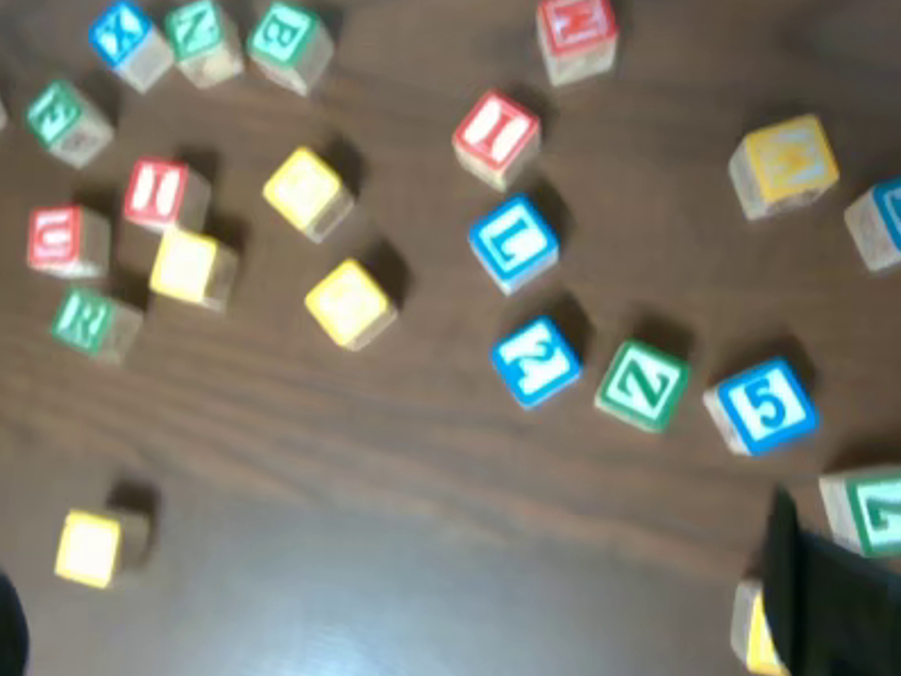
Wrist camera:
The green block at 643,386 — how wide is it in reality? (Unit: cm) Around 3.0 cm, I'd say.
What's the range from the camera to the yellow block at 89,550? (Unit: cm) Around 36.2 cm.
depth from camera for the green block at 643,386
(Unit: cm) The green block at 643,386 sits about 31.0 cm away.
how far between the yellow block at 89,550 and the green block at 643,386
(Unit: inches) ~10.7 in
